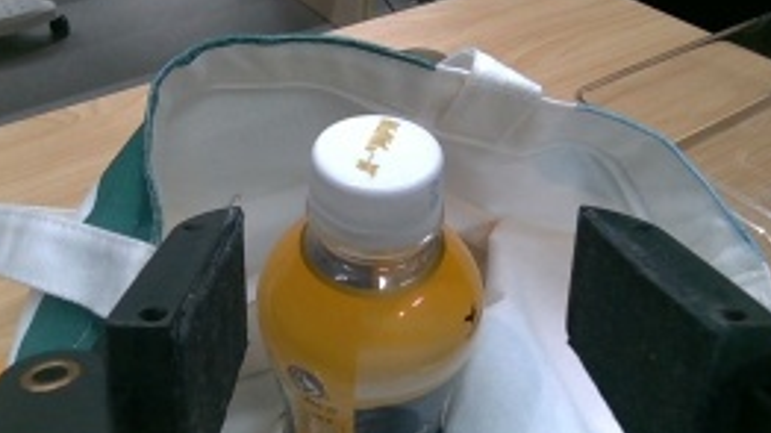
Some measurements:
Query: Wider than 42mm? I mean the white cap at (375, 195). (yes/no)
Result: no
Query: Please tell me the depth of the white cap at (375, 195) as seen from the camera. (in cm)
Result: 13.2cm
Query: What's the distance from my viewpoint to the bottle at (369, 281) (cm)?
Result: 14.7cm
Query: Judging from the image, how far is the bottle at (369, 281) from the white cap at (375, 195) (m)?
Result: 0.024m
